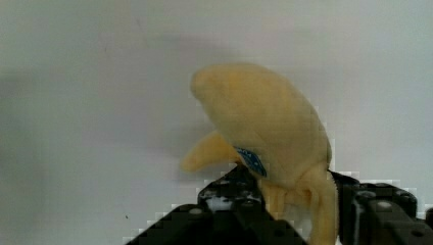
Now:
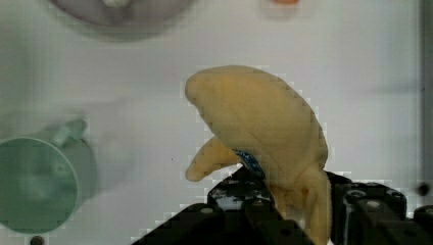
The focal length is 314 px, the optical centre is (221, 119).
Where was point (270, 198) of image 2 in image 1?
on the gripper
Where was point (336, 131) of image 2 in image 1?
out of view
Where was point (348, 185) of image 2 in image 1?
on the gripper
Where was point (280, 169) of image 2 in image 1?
moved
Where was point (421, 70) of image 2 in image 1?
out of view
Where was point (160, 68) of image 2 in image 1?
out of view
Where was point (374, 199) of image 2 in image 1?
on the gripper
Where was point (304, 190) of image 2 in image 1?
moved
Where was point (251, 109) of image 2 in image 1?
moved
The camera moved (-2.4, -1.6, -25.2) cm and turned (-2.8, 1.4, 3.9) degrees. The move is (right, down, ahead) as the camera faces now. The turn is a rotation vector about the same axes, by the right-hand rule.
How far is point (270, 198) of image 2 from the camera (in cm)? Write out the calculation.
In image 1: it moves with the camera, so can't triangulate
Depth by eye ~ 12.1 cm
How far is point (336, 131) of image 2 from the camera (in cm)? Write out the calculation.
In image 1: out of view, so can't triangulate
Depth by eye ~ 42.2 cm
